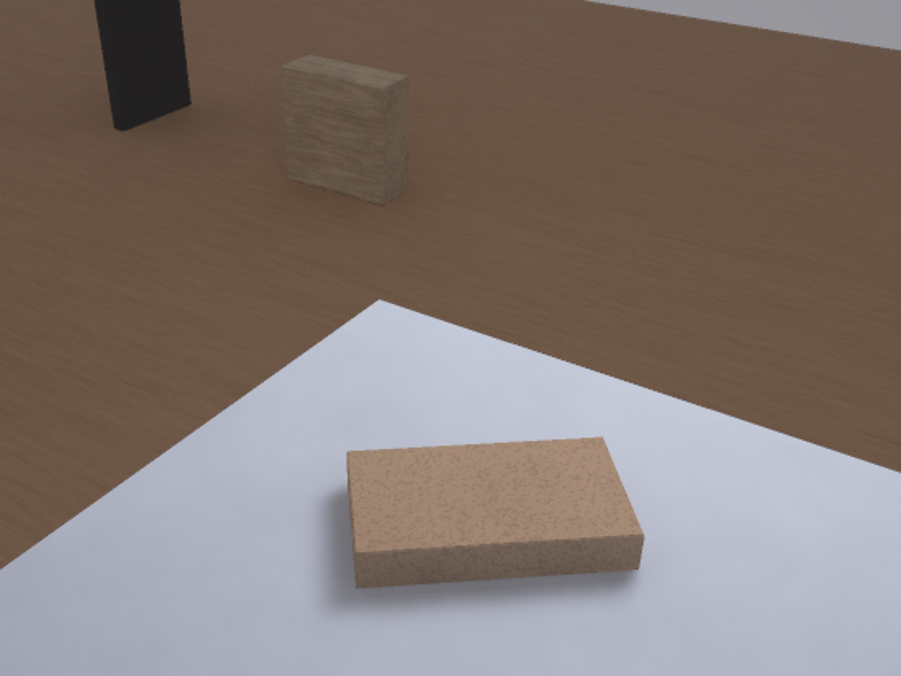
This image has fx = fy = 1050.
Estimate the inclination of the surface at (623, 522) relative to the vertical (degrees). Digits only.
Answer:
90
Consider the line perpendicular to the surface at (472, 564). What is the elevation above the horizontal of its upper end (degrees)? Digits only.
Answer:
0
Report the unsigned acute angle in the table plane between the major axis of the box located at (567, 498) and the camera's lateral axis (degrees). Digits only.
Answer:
8
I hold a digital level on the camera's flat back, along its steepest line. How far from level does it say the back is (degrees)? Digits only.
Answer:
59
